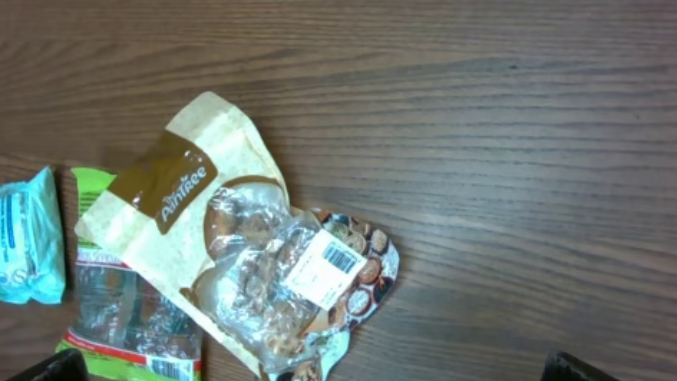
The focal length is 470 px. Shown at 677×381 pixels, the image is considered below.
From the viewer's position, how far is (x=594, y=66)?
32.8 centimetres

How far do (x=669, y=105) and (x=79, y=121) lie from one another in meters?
0.482

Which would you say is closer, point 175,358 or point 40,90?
point 175,358

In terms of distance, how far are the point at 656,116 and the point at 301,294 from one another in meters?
0.264

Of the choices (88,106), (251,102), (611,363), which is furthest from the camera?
(88,106)

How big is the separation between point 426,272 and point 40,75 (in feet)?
1.390

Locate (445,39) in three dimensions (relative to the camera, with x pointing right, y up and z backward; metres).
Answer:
(0.079, 0.113, -0.356)

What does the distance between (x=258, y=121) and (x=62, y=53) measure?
233 mm

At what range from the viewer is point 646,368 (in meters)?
0.301

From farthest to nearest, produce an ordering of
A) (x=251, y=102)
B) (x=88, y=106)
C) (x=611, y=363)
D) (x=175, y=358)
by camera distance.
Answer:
(x=88, y=106), (x=251, y=102), (x=175, y=358), (x=611, y=363)

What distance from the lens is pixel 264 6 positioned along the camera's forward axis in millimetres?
398

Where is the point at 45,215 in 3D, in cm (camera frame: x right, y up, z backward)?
(-27.1, -2.3, -41.1)

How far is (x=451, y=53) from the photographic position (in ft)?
1.159

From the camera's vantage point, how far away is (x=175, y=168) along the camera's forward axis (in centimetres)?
34.8

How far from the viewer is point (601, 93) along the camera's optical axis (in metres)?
0.325

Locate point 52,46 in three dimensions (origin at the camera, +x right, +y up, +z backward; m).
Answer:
(-0.290, 0.146, -0.456)

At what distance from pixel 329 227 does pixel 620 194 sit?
0.196m

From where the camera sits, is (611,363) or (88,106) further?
(88,106)

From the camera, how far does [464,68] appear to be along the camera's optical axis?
1.147 feet

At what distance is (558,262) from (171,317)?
29.0cm

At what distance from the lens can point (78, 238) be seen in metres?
0.401

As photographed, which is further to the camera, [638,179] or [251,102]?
[251,102]

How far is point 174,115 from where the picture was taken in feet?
1.347
